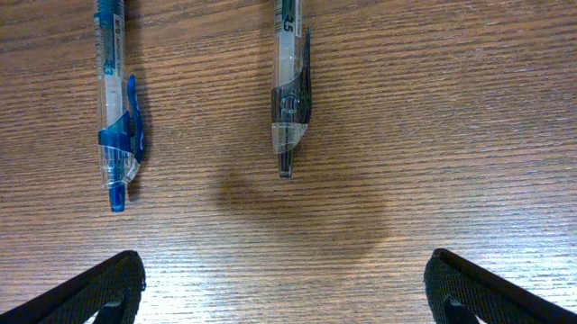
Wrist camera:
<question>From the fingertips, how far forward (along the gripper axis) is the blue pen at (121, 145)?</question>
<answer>Roughly 3.5 centimetres.</answer>
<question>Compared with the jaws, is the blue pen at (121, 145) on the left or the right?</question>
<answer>left</answer>
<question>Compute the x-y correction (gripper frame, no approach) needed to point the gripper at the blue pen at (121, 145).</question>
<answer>6.6 centimetres left, 2.8 centimetres up.</answer>
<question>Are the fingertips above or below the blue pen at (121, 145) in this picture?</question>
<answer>Below.</answer>
